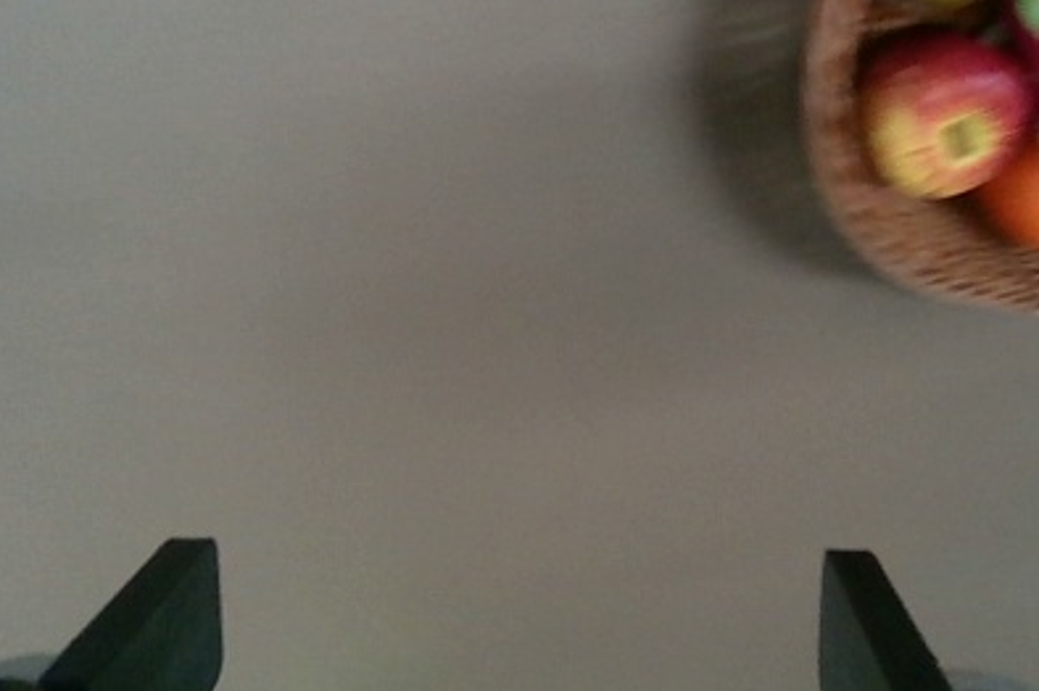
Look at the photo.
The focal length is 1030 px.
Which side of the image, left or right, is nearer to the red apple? right
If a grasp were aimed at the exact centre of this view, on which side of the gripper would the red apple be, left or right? right
